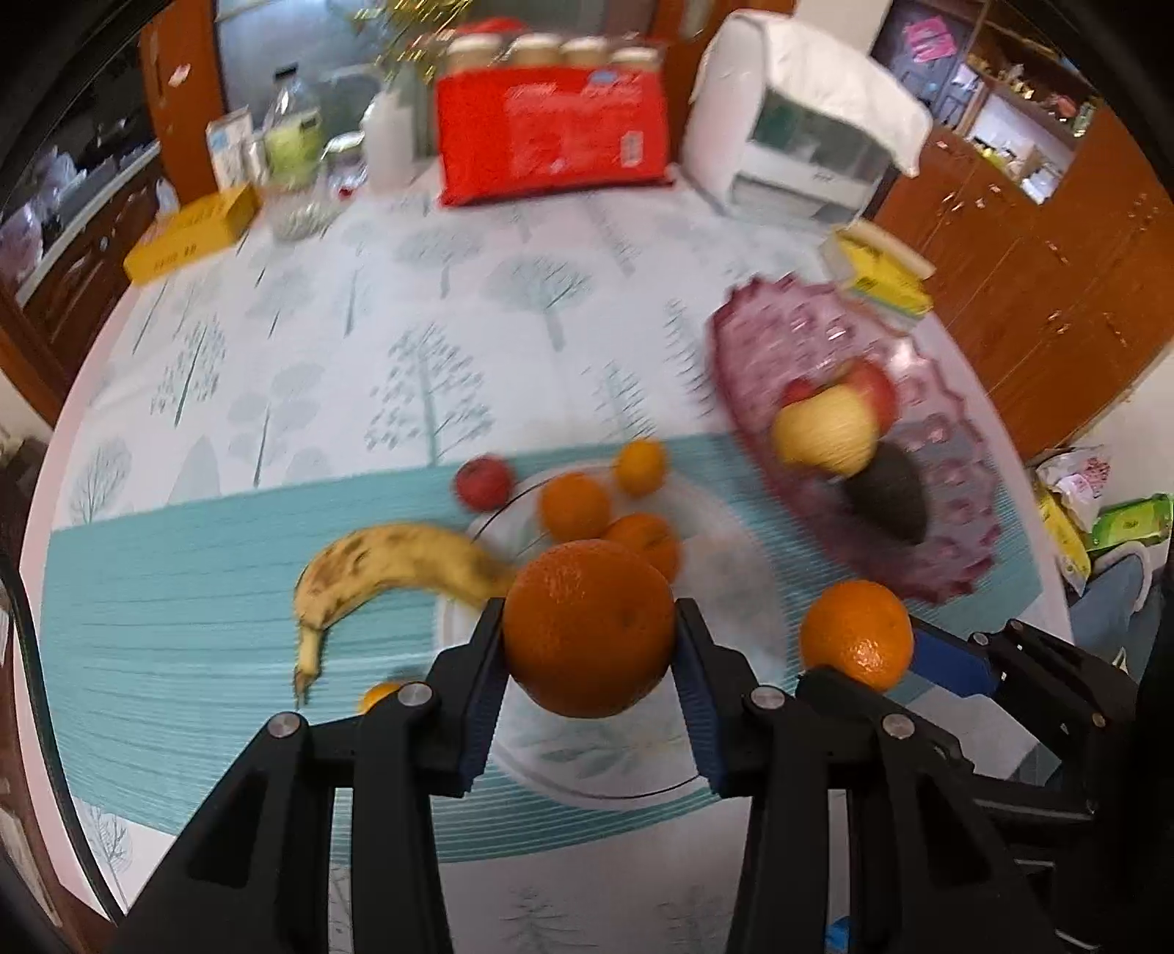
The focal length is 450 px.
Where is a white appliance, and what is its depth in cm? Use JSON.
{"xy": [800, 144], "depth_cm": 37.5}
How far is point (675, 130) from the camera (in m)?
0.486
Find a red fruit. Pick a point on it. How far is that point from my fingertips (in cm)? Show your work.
Where the fingertips would meet: at (583, 615), depth ≈ 13.1 cm
Red fruit: at (483, 481), depth ≈ 23.7 cm
Forward = object depth - fingertip depth = 23.7 - 13.1 = 10.6 cm
Right of the fingertips ≈ -5.4 cm
Down from the fingertips ≈ -4.3 cm
Straight-line distance = sqrt(forward^2 + right^2 + down^2) = sqrt(10.6^2 + (-5.4)^2 + (-4.3)^2) = 12.6 cm
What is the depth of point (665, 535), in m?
0.230
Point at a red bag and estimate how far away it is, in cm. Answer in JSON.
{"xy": [551, 140], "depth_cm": 36.7}
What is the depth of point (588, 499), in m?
0.236
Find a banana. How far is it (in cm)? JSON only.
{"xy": [389, 562], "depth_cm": 20.9}
